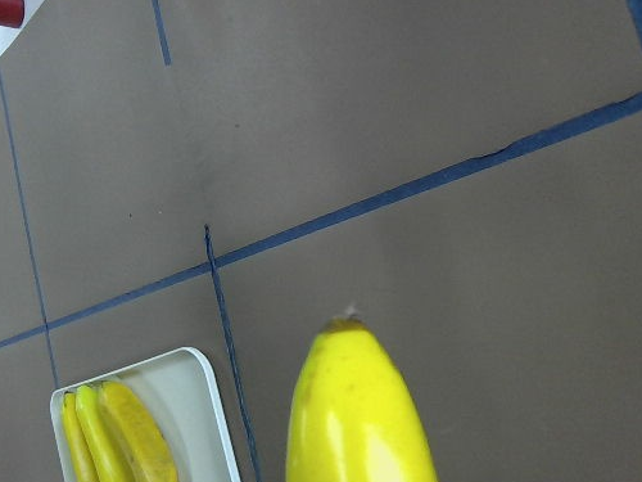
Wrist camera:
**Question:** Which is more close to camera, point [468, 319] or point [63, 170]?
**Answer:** Point [468, 319]

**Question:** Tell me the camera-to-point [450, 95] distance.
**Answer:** 39.3 cm

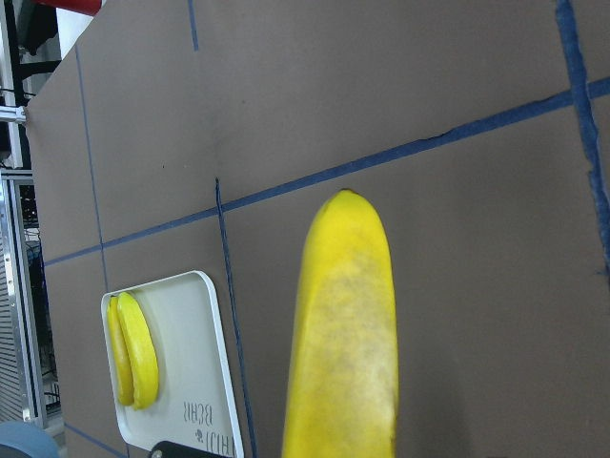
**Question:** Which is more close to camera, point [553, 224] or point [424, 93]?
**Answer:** Point [553, 224]

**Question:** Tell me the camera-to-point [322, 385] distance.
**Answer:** 13.8 cm

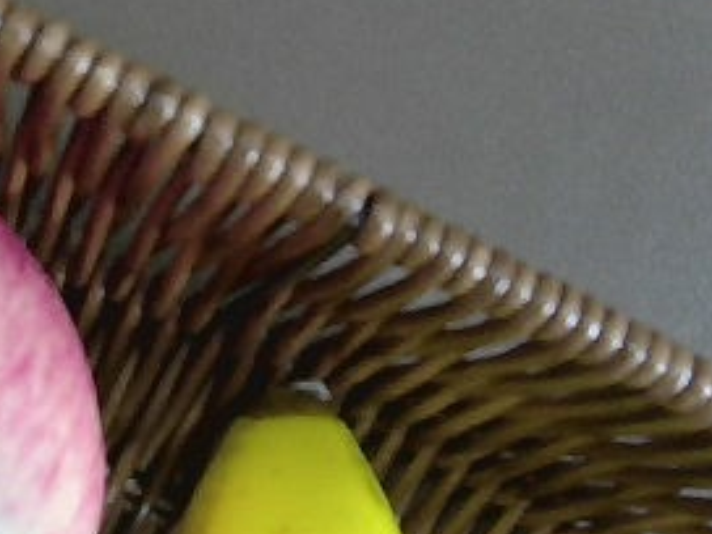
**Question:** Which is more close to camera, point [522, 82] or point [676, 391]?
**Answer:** Point [676, 391]

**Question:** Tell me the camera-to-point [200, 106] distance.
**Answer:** 12.9 cm

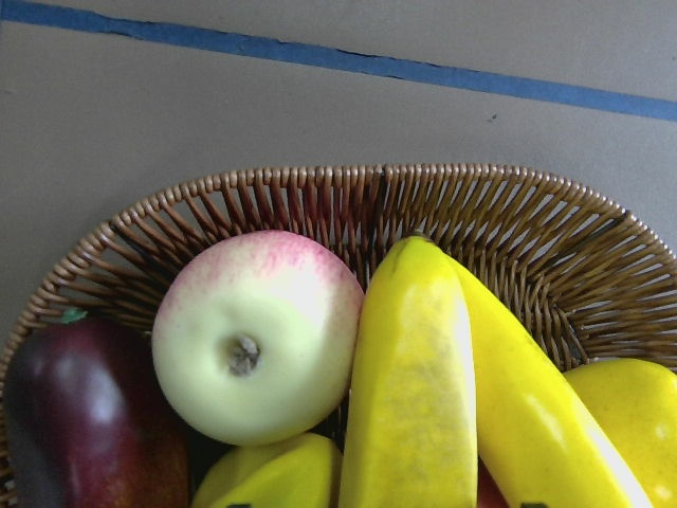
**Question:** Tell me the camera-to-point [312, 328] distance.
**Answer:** 16.1 cm

